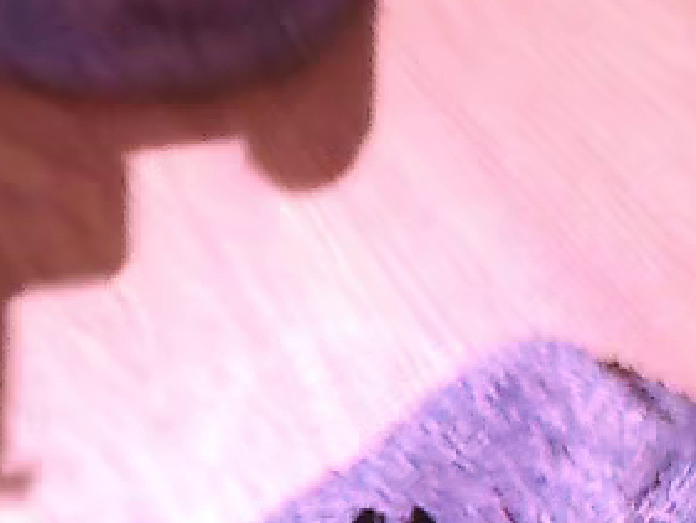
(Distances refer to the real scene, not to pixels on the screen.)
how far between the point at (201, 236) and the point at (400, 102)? approximately 2.2 in
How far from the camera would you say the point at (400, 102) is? approximately 10.5 in
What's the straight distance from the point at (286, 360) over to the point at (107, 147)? approximately 2.8 in
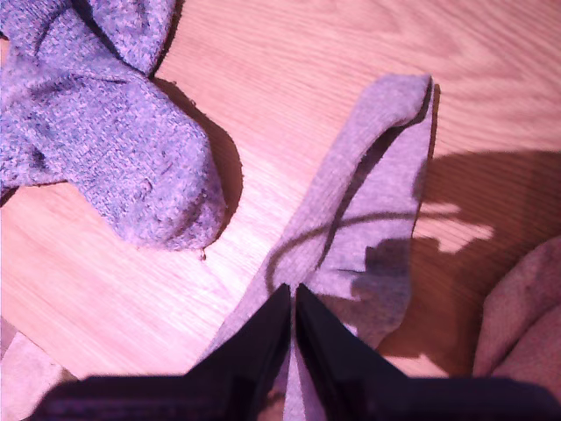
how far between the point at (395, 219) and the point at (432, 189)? approximately 1.0 in
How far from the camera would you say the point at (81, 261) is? approximately 9.9 in
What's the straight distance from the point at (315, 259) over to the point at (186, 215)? approximately 2.8 in
